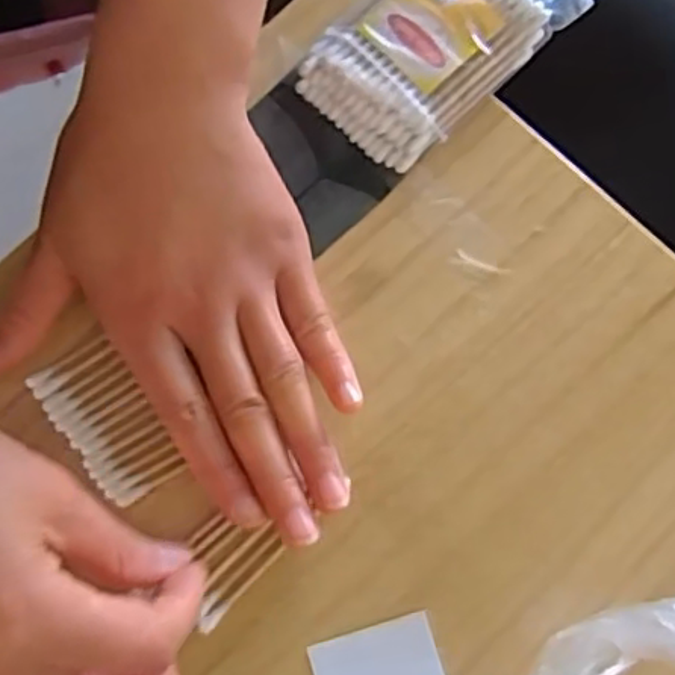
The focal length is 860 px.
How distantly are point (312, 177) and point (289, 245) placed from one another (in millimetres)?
41

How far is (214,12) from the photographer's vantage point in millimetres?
281

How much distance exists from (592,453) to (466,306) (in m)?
0.070

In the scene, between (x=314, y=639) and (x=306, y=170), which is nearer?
(x=314, y=639)

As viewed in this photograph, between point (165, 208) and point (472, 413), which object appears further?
point (472, 413)

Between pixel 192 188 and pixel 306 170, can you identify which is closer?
pixel 192 188

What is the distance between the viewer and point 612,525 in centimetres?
31.0

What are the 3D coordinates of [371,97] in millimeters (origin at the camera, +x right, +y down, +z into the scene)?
(13, -91, 331)

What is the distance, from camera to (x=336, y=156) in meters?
0.336

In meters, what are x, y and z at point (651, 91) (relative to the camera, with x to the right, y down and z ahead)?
(0.174, -0.136, 0.488)

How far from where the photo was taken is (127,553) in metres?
0.272

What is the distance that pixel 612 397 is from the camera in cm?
31.7

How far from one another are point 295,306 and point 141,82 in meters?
0.090

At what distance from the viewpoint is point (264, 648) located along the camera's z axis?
293 millimetres

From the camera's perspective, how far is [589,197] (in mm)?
337

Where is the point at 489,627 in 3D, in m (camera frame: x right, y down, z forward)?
(0.053, 0.101, 0.299)

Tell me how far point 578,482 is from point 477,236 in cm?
9.8

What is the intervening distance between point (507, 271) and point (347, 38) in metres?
0.109

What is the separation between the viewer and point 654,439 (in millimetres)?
317

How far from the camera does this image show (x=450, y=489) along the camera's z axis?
0.309 metres
